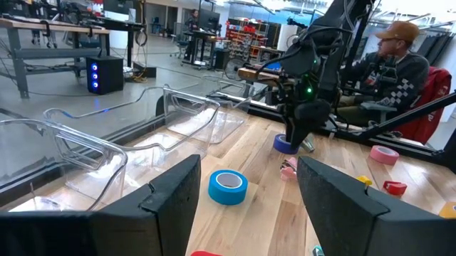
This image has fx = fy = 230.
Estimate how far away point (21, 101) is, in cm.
271.8
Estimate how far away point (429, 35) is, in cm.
372.6
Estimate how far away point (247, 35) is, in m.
4.345
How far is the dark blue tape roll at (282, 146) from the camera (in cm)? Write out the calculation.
Actual size ≈ 5.9 cm
Edges: (275, 137), (293, 154)
Size in the image = sqrt((293 - 275)^2 + (154 - 137)^2) = 25 px
Depth = focal length * actual size / size in the image = 230 * 5.9 / 25 = 54.3 cm
